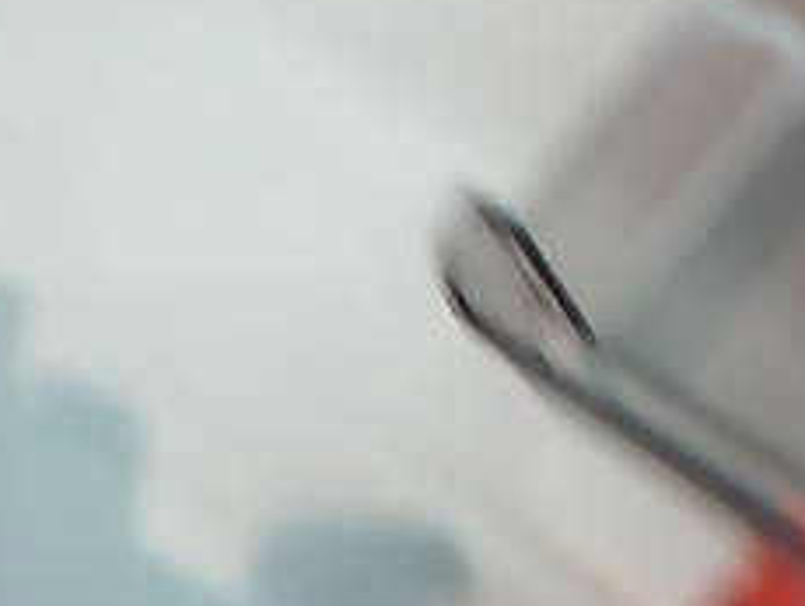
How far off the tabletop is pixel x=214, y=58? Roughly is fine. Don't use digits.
zero inches
